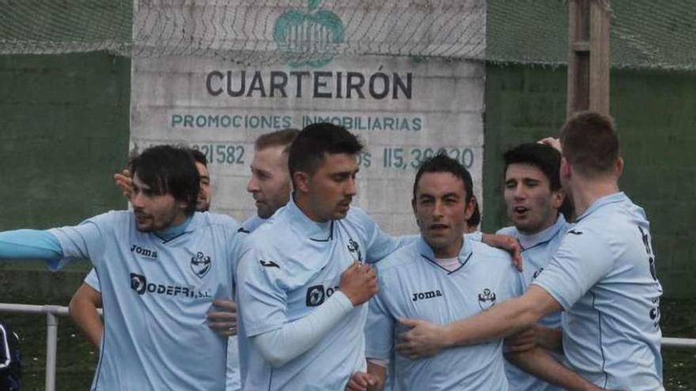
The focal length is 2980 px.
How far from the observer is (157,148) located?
1065cm

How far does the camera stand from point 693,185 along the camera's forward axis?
84.1ft

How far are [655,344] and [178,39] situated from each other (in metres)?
10.7

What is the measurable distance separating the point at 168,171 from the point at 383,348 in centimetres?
97

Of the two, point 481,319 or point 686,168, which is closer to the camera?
point 481,319

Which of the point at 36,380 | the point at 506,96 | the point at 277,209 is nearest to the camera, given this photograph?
the point at 277,209

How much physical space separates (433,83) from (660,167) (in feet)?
18.7

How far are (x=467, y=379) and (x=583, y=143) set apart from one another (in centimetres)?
91

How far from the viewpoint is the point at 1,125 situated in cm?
2691

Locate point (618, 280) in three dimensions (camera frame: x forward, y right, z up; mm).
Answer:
(9933, 899, -282)

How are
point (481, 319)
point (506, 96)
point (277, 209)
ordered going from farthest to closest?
point (506, 96) > point (277, 209) > point (481, 319)

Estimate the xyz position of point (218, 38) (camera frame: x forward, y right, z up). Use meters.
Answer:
(20.49, -0.89, 1.08)

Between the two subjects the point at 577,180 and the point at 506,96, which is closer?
the point at 577,180

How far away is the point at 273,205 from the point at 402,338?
6.61 feet

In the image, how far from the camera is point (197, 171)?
35.3 feet

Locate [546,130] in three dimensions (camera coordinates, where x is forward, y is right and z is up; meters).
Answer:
(25.34, 1.68, 0.55)

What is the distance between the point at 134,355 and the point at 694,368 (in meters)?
11.5

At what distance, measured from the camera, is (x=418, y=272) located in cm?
1032

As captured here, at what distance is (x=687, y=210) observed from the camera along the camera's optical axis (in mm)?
25553

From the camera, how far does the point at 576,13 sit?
1566cm

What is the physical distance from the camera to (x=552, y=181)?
1134 centimetres

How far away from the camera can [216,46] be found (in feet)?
67.4

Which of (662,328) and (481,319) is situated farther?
(662,328)
